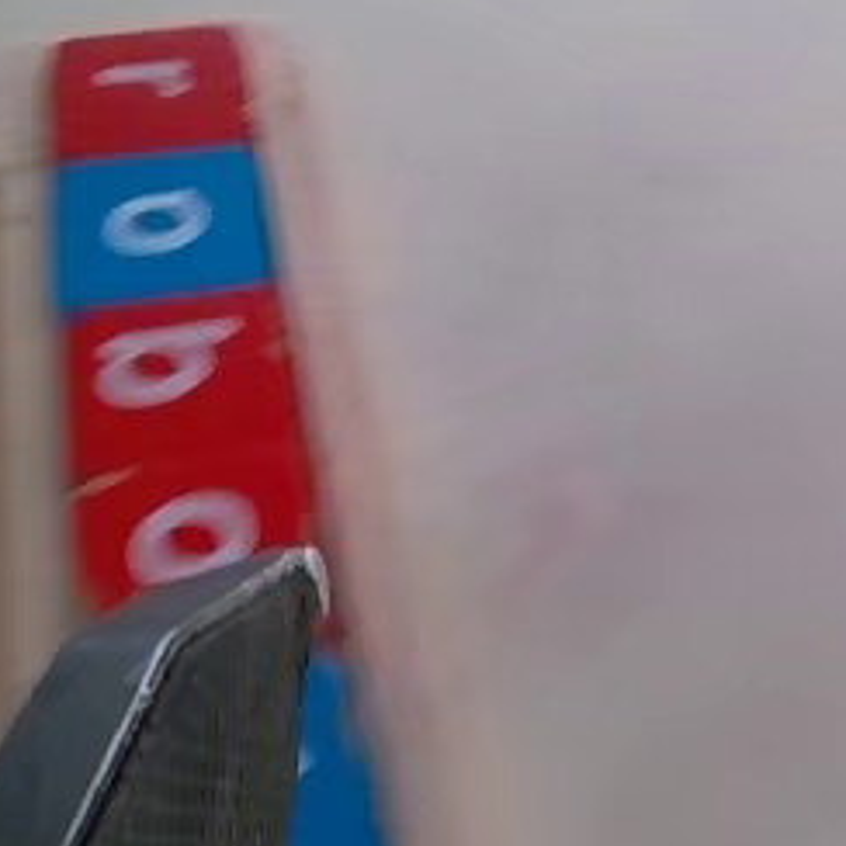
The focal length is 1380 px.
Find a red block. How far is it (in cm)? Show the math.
Location: (161, 88)
Opposite edges: (52, 102), (245, 83)
Span in pixels = √((245 − 52)² + (102 − 83)²) = 194 px
Actual span ≈ 3.2 cm
Distance = focal length × actual span ÷ span in pixels = 1380 × 3.2 ÷ 194 = 22.8 cm
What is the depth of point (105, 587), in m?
0.176
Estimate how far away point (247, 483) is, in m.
0.188
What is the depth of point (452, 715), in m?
0.178
